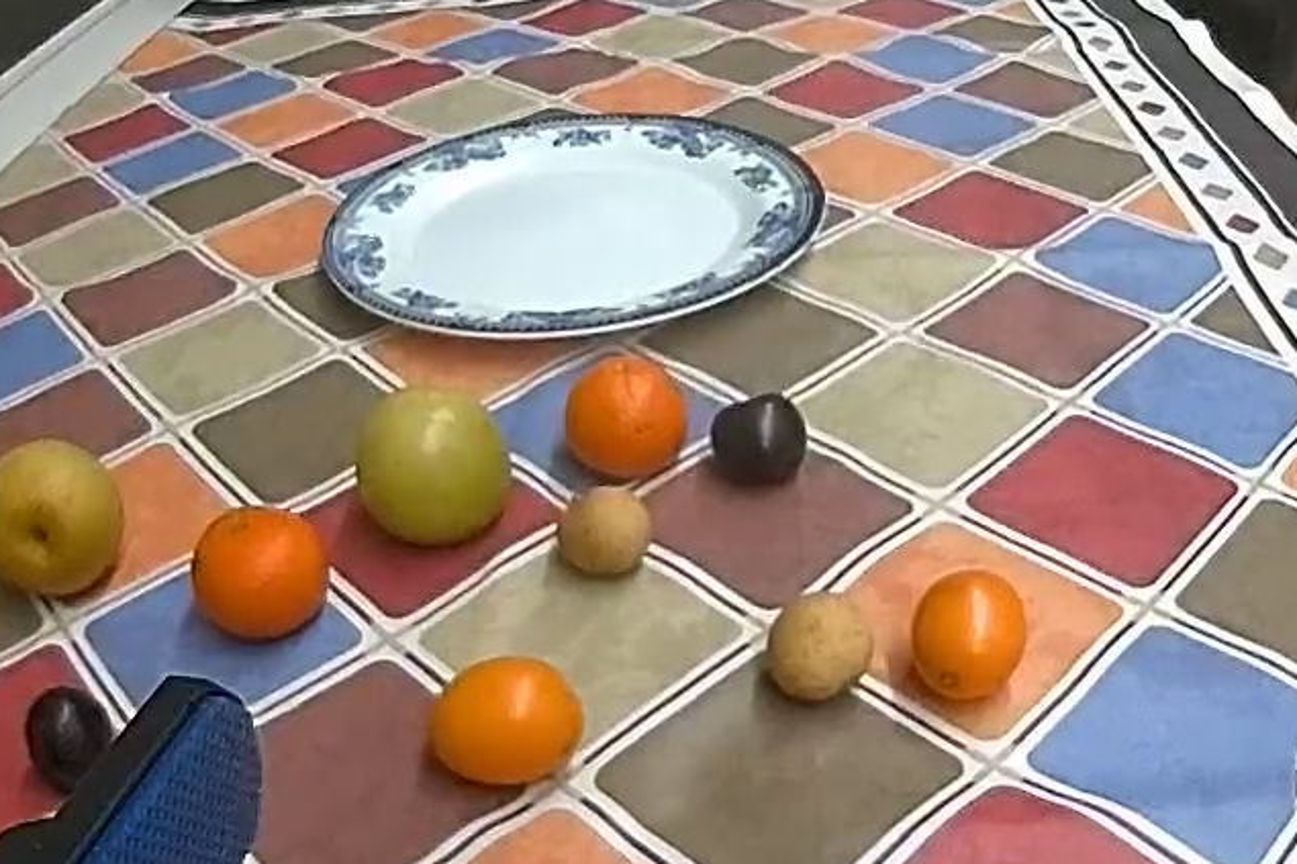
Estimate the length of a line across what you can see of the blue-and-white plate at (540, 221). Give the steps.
Actual size: about 21.5 cm
Opposite edges: (329, 224), (818, 224)
Size in the image = 818 - 329 = 489 px
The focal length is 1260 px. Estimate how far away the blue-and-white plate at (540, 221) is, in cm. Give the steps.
Depth = focal length * actual size / size in the image = 1260 * 21.5 / 489 = 55.4 cm
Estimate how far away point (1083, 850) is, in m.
0.272
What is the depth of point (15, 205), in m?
0.597
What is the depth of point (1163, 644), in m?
0.331
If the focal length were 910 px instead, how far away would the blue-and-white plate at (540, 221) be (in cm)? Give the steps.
Depth = focal length * actual size / size in the image = 910 * 21.5 / 489 = 40.0 cm
